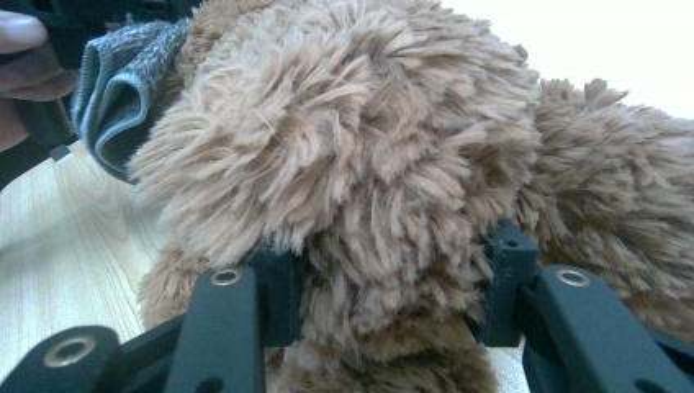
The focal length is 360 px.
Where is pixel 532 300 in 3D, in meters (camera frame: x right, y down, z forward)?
(0.036, 0.020, 0.069)

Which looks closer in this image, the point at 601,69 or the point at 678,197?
the point at 678,197

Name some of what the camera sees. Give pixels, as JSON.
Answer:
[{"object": "grey cloth", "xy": [123, 90]}]

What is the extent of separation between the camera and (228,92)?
0.082m

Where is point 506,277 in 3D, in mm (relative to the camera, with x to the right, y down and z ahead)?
(33, 17, 72)

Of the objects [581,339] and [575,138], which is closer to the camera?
[581,339]

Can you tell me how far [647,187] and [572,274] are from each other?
36 millimetres

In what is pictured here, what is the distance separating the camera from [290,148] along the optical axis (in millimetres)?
73

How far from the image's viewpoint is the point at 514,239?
74 millimetres

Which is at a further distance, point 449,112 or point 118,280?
point 118,280

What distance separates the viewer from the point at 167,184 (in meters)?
0.079

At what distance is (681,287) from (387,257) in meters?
0.069

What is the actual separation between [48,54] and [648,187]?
0.264 metres

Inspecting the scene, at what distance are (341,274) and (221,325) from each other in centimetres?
2.7

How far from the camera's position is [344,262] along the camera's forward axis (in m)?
0.074

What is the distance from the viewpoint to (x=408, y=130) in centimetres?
7.4

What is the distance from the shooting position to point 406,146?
0.073 meters

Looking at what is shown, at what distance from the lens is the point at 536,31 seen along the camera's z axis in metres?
0.284
